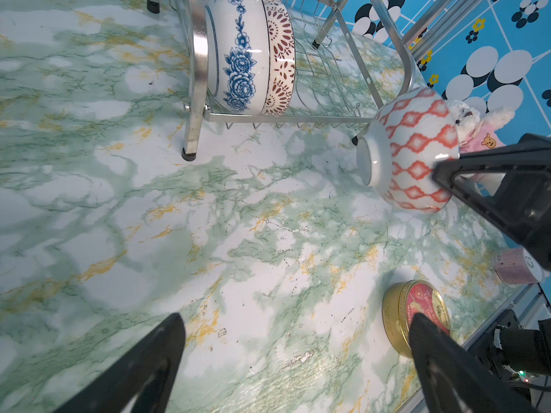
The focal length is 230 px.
What movement along the gripper's own three axes takes its tips to the bowl at [409, 138]? right: 0.095 m, up: 0.041 m, forward: 0.125 m
